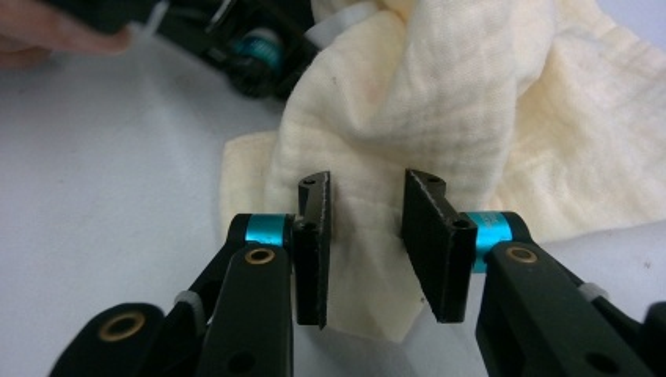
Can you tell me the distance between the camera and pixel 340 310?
10.2cm

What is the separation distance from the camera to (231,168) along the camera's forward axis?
127 mm

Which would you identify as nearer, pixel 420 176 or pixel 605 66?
pixel 420 176

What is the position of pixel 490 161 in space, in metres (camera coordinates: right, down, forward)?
(0.038, -0.007, 0.083)

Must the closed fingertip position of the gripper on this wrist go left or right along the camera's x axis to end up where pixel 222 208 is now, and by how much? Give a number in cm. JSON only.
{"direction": "left", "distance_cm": 4.8}

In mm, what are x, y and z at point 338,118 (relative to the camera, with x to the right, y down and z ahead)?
(1, -18, 86)

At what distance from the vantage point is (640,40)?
0.143m

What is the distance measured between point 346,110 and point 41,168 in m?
0.129

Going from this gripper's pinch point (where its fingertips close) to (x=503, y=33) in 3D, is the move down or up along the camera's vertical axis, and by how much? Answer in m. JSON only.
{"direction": "up", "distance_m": 0.039}

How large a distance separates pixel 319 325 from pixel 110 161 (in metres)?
0.110

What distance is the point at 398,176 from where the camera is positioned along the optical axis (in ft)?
0.305

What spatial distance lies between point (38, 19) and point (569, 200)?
177mm

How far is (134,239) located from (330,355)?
77 millimetres

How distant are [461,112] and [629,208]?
79 millimetres

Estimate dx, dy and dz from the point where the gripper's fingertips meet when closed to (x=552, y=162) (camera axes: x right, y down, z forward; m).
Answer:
(0.068, -0.015, 0.007)

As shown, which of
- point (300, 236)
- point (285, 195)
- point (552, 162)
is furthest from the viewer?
point (552, 162)

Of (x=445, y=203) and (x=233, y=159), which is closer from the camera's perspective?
(x=445, y=203)

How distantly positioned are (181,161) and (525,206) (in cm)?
12.4

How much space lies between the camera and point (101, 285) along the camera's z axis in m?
0.110

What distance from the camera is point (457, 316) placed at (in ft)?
0.236

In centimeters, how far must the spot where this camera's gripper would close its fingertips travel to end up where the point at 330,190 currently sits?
2.1

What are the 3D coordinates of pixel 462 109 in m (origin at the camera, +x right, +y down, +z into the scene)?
(0.029, -0.017, 0.075)

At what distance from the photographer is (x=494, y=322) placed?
65mm

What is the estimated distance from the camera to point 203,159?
13.0 centimetres

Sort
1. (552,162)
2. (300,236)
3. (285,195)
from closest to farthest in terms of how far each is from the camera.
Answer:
(300,236) < (285,195) < (552,162)

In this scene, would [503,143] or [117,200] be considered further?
[117,200]

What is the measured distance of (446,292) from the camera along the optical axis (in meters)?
0.070
